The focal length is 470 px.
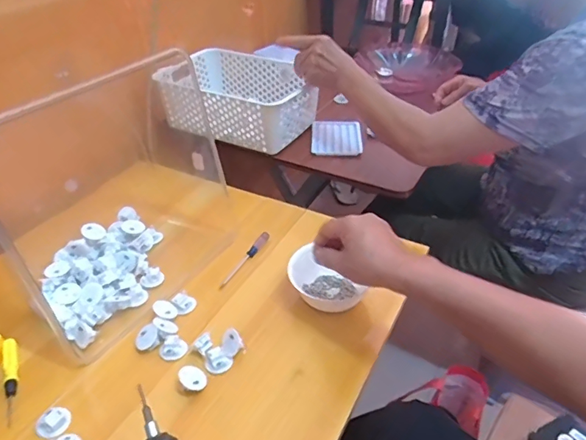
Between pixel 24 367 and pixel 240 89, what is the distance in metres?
0.72

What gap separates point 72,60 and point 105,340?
479 mm

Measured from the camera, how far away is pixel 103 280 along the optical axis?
2.100 feet

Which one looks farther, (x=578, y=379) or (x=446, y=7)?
(x=446, y=7)

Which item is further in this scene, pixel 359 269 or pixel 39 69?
pixel 39 69

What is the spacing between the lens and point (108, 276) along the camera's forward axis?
647 mm

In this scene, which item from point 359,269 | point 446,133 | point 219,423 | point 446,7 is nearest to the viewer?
point 359,269

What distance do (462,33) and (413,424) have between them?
5.986ft

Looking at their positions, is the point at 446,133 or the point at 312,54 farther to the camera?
the point at 312,54

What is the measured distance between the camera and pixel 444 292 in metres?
0.45

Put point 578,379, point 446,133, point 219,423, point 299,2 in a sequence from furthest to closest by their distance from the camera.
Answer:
point 299,2
point 446,133
point 219,423
point 578,379

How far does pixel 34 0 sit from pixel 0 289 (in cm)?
43.4

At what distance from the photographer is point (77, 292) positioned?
631mm

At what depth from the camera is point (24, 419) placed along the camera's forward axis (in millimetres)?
511

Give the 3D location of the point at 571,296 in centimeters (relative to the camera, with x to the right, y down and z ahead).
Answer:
(48.1, 13.2, 80.9)

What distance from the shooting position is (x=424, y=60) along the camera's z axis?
119.0 centimetres

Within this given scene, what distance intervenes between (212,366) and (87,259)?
253 mm

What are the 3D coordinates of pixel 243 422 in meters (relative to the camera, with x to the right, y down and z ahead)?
(-0.062, 0.257, 0.595)

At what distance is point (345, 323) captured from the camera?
622 millimetres

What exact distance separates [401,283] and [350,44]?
3.858 feet

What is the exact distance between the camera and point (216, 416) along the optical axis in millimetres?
587

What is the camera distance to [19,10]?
27.53 inches

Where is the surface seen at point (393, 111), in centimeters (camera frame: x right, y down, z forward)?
(15.4, -16.7, 71.8)
